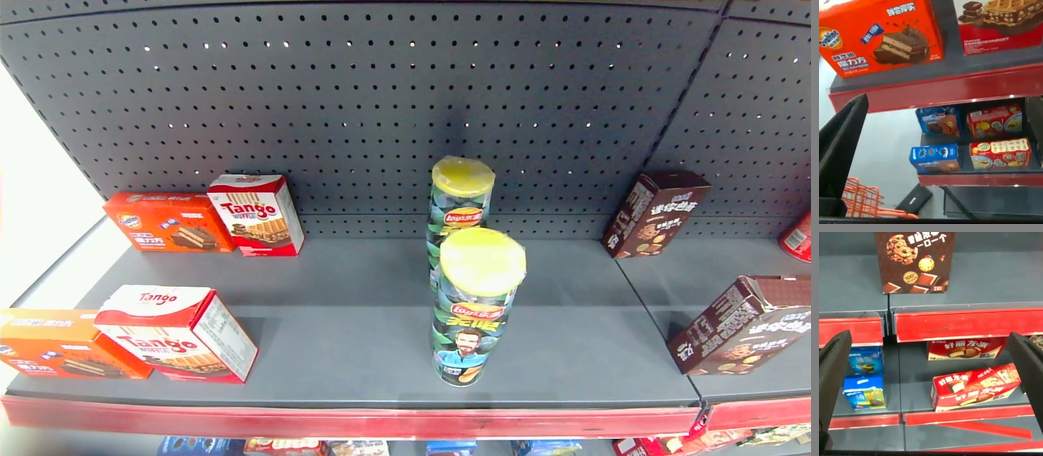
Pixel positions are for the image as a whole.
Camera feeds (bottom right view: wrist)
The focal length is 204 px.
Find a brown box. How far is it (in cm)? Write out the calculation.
Position in the image: (914, 260)
Opposite edges: (878, 263), (951, 263)
Size in pixels = 951 - 878 = 73 px
Physical size ≈ 9.6 cm
Distance = focal length × physical size / size in pixels = 204 × 9.6 / 73 = 26.8 cm
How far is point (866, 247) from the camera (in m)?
0.374
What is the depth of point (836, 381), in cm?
10.3
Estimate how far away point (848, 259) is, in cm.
35.0
